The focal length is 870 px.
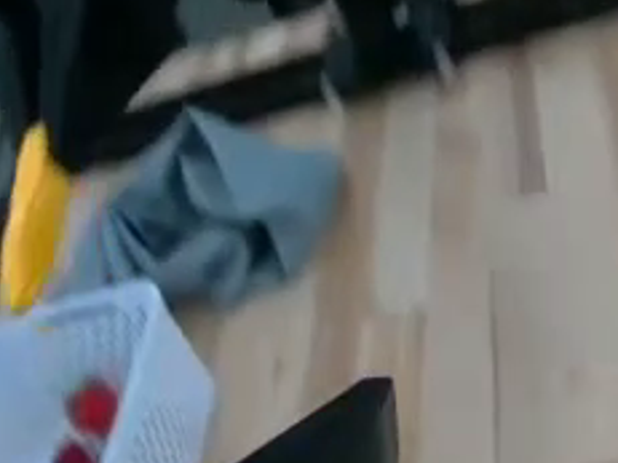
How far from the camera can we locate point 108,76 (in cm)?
31.8

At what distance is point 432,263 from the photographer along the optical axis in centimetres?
58.8

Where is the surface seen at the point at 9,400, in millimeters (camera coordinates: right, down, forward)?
(-191, 111, 614)

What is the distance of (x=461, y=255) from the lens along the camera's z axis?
0.582 m

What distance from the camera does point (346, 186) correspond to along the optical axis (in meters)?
0.703

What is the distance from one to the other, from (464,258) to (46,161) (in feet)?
1.122

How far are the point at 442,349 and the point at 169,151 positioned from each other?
0.289 metres

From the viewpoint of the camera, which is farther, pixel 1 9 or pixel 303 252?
pixel 303 252

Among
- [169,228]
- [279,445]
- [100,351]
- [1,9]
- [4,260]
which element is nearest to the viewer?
[279,445]

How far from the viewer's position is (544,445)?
43.9 cm

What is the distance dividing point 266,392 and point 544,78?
0.342 m

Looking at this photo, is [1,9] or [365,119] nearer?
[1,9]

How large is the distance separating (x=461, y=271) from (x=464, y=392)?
0.103 m

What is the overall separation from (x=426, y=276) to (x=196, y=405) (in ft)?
0.549

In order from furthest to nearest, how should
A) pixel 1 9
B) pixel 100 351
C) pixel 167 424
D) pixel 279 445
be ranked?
pixel 100 351 → pixel 167 424 → pixel 1 9 → pixel 279 445

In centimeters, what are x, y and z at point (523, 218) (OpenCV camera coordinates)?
(14.7, -0.9, 58.2)

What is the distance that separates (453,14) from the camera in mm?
799

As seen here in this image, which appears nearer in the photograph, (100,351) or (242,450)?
(242,450)

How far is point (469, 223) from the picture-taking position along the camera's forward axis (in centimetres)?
60.2

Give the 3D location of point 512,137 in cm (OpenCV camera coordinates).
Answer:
(15.8, -7.3, 65.7)

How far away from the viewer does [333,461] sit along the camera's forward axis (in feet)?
0.262

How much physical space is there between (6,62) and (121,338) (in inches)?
12.04

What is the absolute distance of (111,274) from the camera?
0.649 metres
